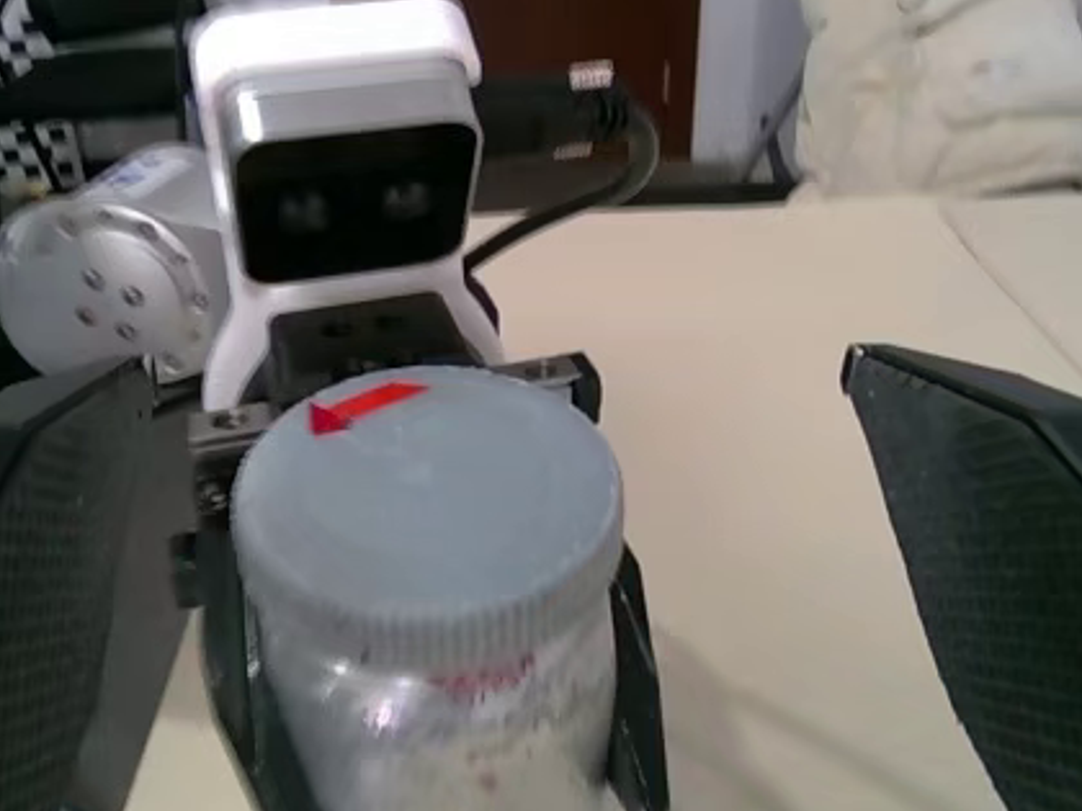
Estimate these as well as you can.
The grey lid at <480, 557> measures 4.1 cm across.
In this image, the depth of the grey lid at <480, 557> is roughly 10.3 cm.
